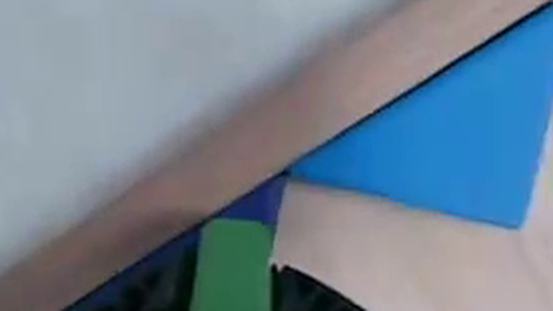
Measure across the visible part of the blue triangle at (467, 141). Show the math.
True size ≈ 2.6 cm
Edge pixels: (429, 80), (519, 223)
Size in the image = √((519 - 429)² + (223 - 80)²) = 169 px
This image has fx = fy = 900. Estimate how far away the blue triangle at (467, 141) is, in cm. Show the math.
Distance from the camera = focal length × true size / size in the image = 900 × 2.6 / 169 = 13.8 cm
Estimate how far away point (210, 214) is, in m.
0.146
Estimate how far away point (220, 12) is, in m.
0.148
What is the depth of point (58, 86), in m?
0.151
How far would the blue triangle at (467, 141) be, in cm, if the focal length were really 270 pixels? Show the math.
Distance from the camera = focal length × true size / size in the image = 270 × 2.6 / 169 = 4.2 cm
